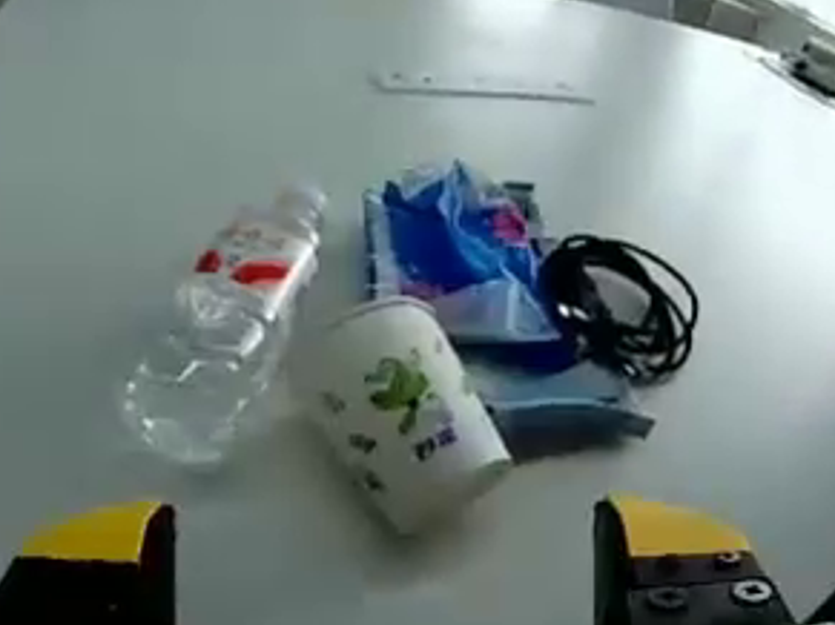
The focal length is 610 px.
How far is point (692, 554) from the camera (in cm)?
8.0
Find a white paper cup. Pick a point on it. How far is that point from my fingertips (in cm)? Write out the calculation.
Where the fingertips would meet: at (373, 478), depth ≈ 12.4 cm
White paper cup: at (383, 385), depth ≈ 22.6 cm
Forward = object depth − fingertip depth = 22.6 − 12.4 = 10.2 cm
Right of the fingertips ≈ 0.2 cm
Down from the fingertips ≈ 0.3 cm
Total distance = √(forward² + right² + down²) = √(10.2² + 0.2² + 0.3²) = 10.2 cm
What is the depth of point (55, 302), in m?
0.296
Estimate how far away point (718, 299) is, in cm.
41.7
